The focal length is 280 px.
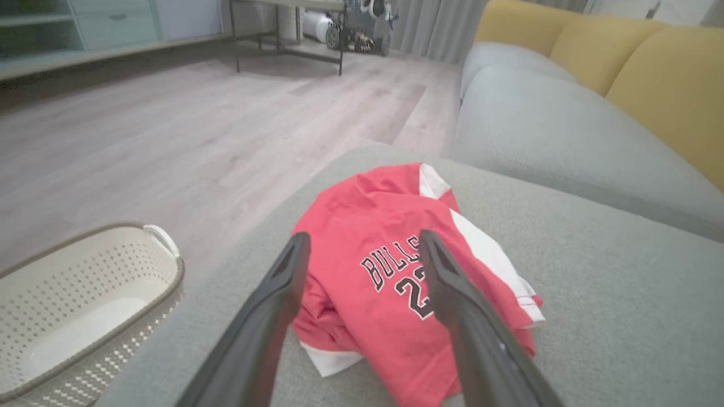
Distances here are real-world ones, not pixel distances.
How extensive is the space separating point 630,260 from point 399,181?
0.254 m

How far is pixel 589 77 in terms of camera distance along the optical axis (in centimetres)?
141.5

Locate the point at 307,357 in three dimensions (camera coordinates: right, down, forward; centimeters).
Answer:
(-3.6, 9.3, 18.0)

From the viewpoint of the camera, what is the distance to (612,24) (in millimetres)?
1365

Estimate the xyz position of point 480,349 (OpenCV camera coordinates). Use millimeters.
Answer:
(26, 30, 61)

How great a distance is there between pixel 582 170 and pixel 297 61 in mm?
2266

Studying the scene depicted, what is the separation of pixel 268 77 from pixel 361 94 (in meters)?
0.617

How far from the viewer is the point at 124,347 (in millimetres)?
395

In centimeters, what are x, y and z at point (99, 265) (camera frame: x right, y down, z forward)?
(-50.9, 9.7, 51.6)

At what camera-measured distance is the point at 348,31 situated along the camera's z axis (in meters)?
2.792

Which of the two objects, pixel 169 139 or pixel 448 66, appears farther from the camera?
pixel 448 66

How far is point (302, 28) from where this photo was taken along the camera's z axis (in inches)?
116.78

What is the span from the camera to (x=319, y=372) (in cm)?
17.3

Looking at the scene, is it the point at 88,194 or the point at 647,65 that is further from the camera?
the point at 647,65

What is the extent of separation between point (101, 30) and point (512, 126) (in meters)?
1.863

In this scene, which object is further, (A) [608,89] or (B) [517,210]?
(A) [608,89]

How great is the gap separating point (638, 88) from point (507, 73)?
500 millimetres

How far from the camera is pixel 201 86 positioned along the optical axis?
1.529 meters

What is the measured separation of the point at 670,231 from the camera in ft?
1.117

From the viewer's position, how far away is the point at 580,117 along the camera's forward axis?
72.8 cm

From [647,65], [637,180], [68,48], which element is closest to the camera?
[637,180]

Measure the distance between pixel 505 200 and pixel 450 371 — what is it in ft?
0.797

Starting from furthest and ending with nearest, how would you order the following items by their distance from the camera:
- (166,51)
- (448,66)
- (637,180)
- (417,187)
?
(448,66) > (166,51) > (637,180) > (417,187)
